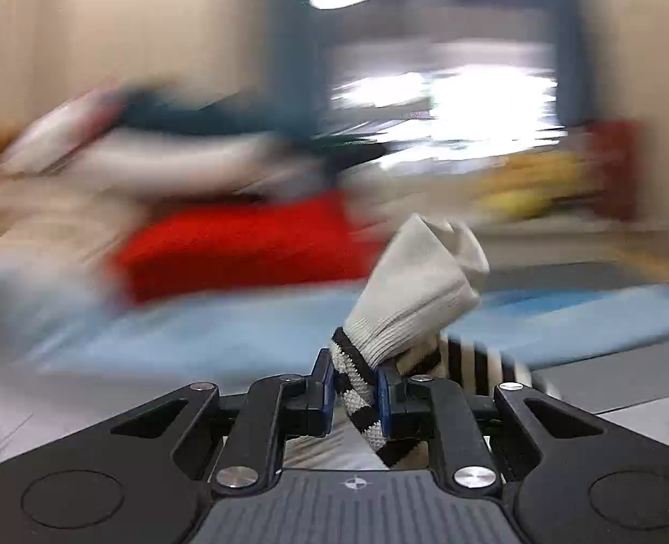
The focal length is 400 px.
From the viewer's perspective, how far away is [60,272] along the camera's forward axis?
29.55 inches

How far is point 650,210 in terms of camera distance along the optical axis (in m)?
1.090

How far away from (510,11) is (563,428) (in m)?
2.461

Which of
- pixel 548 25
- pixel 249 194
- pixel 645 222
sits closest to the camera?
pixel 249 194

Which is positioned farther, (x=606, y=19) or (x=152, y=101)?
(x=606, y=19)

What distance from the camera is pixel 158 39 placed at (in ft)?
4.028

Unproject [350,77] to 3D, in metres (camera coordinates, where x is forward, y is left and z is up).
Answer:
(2.023, -0.076, 1.055)

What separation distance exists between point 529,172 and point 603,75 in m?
0.697

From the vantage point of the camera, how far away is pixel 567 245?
117.2 cm

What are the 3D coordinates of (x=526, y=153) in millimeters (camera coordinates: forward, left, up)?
(1255, -667, 415)

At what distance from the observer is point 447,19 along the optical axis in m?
1.860

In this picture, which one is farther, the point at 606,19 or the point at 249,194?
the point at 606,19

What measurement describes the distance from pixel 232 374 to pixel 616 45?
5.899 feet

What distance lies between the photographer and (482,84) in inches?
74.79

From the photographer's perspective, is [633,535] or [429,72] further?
[429,72]

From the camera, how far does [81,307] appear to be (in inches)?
29.69

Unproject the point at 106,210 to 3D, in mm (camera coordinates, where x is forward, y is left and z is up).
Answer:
(831, 536, 140)

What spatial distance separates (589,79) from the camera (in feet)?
4.731

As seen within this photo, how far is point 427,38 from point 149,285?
6.339 ft

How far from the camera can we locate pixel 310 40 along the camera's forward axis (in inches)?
77.59

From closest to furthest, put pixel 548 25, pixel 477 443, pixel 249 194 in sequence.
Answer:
1. pixel 477 443
2. pixel 249 194
3. pixel 548 25

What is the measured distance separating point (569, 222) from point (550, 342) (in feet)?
2.375

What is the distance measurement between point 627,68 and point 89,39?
2.160 meters
